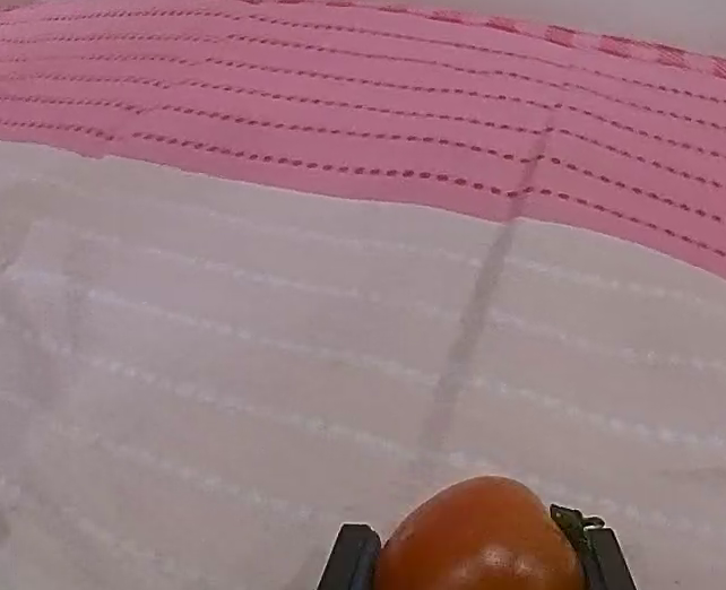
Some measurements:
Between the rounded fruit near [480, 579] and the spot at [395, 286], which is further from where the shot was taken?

The spot at [395, 286] is further.

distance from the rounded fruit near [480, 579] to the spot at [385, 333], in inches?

approx 3.1in

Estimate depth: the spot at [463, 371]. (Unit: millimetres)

Approximately 157mm.

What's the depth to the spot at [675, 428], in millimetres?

The camera is 141mm from the spot at [675, 428].

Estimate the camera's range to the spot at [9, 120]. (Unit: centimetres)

The spot at [9, 120] sits about 26.9cm away.

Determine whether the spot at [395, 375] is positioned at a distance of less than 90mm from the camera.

Nope

